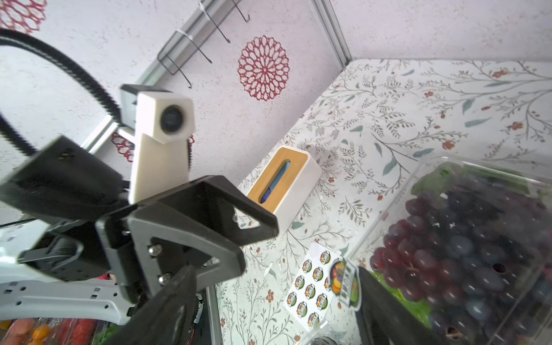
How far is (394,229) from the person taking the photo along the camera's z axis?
0.25 metres

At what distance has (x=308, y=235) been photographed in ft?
1.29

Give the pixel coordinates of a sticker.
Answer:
[343, 277]

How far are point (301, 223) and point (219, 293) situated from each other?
25.2cm

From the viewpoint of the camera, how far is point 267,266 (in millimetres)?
413

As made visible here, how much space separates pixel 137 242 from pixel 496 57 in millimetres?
602

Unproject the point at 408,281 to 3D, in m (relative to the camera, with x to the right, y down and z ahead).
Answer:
(0.148, 0.115, 0.211)

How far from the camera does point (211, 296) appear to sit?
1.524 feet

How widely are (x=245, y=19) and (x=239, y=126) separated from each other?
0.28 m

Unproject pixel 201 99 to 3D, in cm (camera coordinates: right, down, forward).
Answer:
(-21.6, -19.2, 57.4)

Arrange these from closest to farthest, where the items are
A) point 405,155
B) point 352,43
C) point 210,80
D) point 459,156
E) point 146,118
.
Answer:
point 146,118 < point 459,156 < point 405,155 < point 210,80 < point 352,43

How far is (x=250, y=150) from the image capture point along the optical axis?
2.315 ft

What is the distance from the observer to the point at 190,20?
1.537 feet

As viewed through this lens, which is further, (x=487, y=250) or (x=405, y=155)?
(x=405, y=155)

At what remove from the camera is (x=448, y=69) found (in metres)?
0.39

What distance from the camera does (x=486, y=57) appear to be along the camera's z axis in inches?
14.54

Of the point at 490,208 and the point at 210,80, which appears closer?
the point at 490,208

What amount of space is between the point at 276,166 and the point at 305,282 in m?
0.25
